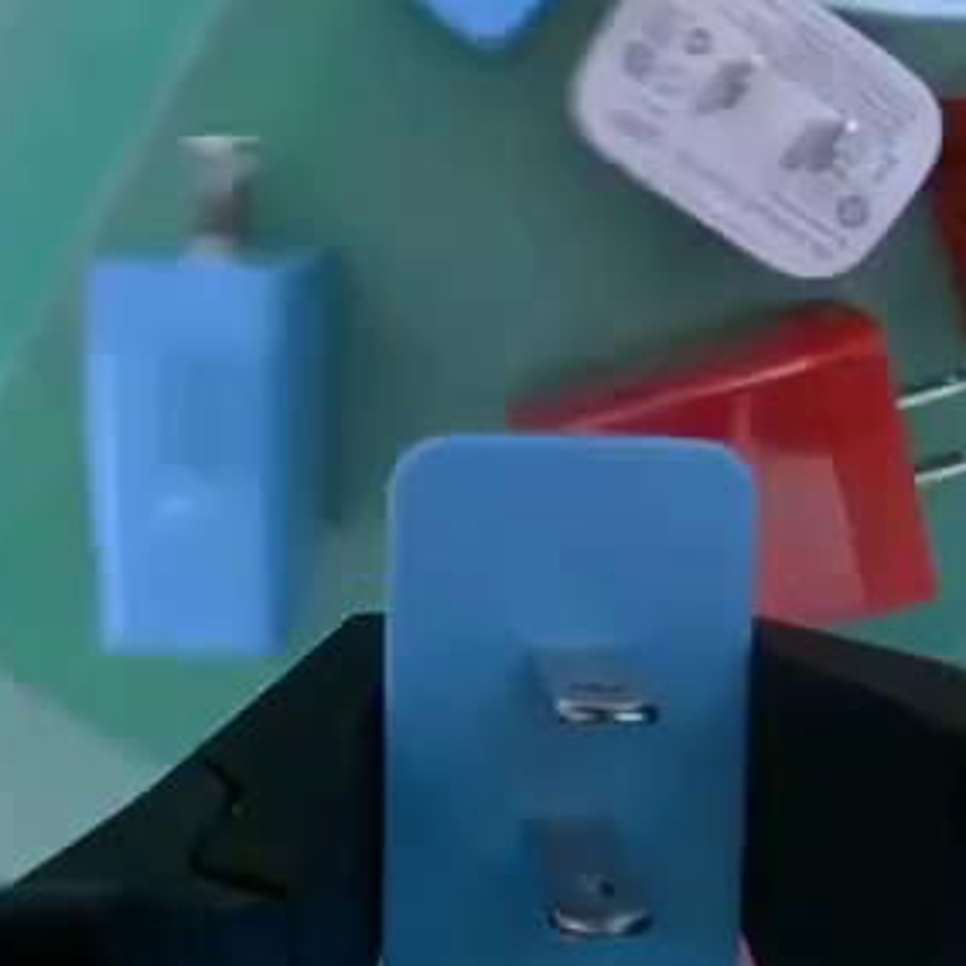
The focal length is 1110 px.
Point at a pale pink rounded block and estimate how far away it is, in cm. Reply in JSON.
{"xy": [759, 97], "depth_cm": 13.2}
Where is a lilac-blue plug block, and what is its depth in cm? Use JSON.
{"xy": [568, 715], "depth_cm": 8.1}
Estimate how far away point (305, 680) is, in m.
0.086
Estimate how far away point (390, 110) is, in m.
0.180
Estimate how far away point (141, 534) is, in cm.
15.5
